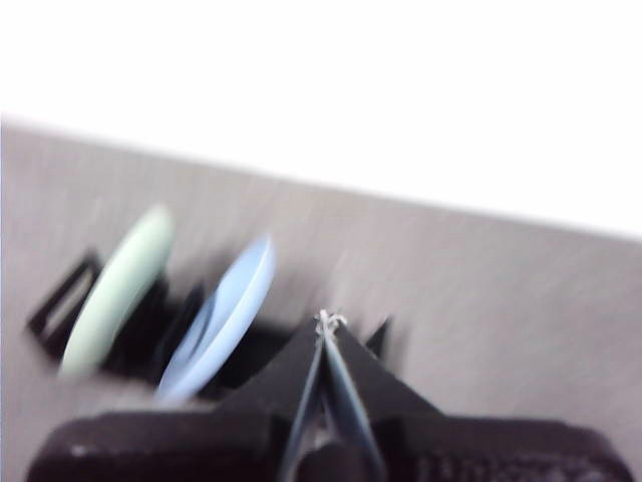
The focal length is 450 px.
distance camera point [254, 188]
I need it in cm. A rough figure will do.

80

Is point [571, 286] nearer to the camera than point [227, 385], or the other way round?

point [227, 385]

How far away from the viewer does point [331, 46] sit? I need it in cm. A rough figure will do.

66

What is the distance between point [100, 97] and point [203, 79], measured point to point? I need it in cm. A rough figure will do.

23

how far is it point [52, 41] to point [571, 286]
I need it in cm. A rough figure will do.

94

